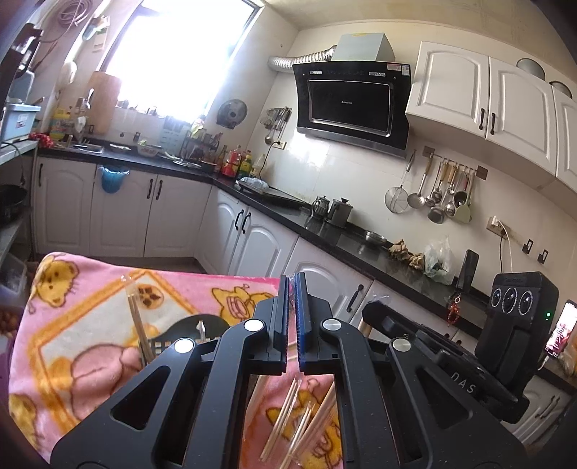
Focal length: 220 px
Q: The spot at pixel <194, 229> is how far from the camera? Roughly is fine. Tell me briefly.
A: Approximately 1.5 m.
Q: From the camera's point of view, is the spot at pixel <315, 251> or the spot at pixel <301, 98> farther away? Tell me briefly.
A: The spot at pixel <301, 98>.
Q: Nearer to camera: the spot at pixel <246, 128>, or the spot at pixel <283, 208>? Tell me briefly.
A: Going with the spot at pixel <283, 208>.
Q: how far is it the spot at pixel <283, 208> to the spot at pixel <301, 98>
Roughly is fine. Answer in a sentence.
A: That's roughly 0.9 m.
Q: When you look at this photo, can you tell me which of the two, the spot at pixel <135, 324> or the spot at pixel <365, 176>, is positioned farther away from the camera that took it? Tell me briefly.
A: The spot at pixel <365, 176>, I'd say.
